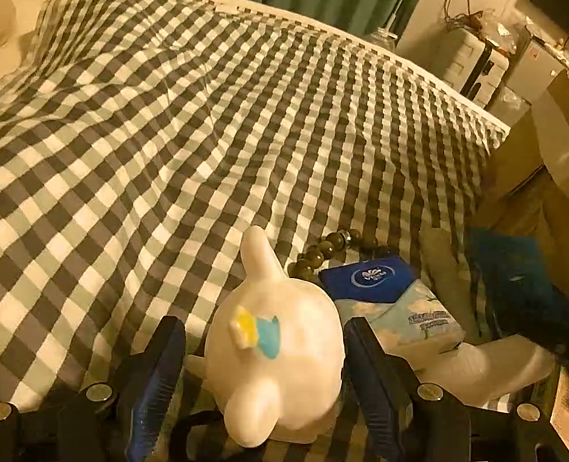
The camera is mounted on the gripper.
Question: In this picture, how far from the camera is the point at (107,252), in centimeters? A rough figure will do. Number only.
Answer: 14

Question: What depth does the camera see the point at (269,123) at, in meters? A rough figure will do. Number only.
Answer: 0.29

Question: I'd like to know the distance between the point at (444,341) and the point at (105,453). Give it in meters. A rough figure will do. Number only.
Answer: 0.14

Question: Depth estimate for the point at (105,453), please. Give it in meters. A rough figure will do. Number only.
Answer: 0.05

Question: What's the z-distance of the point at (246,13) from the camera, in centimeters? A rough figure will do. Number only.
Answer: 42

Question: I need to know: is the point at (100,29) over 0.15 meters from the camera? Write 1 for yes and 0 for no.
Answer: 1

